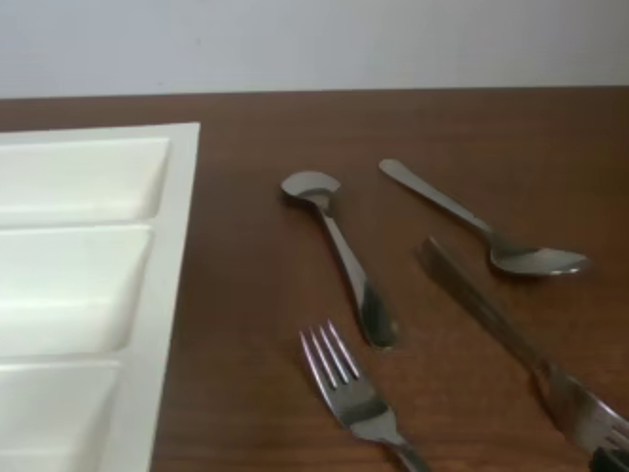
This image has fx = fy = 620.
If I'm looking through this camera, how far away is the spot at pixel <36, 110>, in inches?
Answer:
22.4 inches
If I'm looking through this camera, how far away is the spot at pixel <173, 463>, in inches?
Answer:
10.6 inches
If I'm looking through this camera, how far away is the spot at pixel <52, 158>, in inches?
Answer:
16.3 inches
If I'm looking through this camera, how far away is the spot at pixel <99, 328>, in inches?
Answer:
13.2 inches
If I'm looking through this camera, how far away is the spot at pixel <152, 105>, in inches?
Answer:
22.7 inches
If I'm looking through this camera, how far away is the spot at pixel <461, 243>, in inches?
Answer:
15.9 inches
